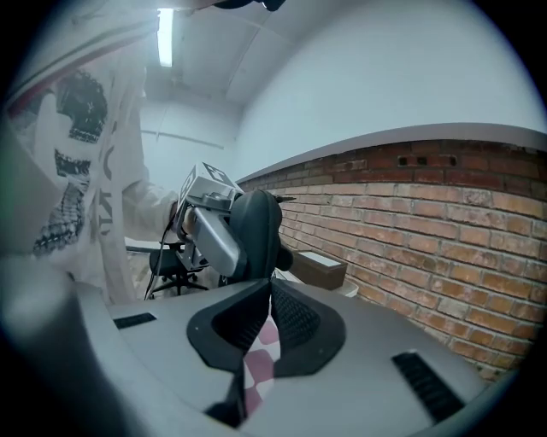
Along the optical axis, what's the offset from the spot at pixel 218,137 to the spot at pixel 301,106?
Roughly -139.0 centimeters.
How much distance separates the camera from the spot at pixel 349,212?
It's 53.2 centimeters away.
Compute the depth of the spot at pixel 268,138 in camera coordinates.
Roughly 100.1 centimeters from the viewpoint.
